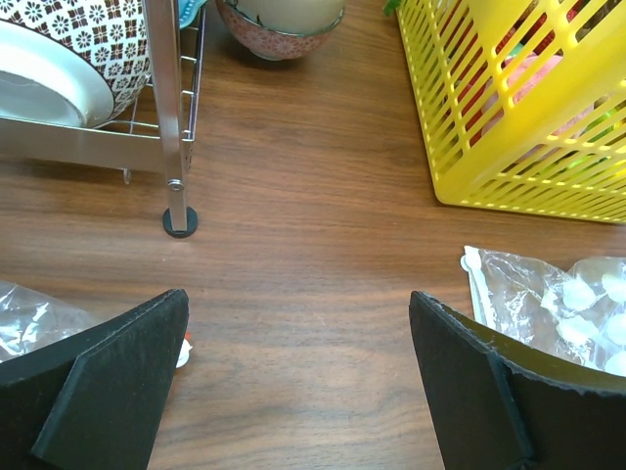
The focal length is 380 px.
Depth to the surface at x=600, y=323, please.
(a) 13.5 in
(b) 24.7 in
a
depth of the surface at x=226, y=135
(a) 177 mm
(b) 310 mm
b
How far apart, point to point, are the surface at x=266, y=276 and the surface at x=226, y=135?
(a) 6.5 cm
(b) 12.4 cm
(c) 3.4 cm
b
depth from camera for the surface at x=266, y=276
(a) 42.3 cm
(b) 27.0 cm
b
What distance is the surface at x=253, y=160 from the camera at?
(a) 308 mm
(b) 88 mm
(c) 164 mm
a
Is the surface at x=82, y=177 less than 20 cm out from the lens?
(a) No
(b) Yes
a
